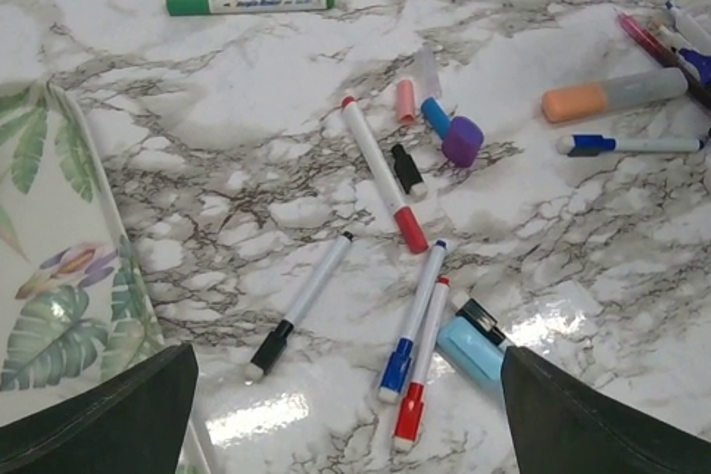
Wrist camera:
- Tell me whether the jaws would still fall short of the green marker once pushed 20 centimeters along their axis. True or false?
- True.
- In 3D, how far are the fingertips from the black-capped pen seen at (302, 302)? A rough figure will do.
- The black-capped pen seen at (302, 302) is 21 centimeters away.
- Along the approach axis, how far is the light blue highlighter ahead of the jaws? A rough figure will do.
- The light blue highlighter: 11 centimeters.
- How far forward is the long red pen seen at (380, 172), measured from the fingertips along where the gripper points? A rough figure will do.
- 23 centimeters along the approach axis.
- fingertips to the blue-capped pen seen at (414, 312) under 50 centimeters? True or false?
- True.
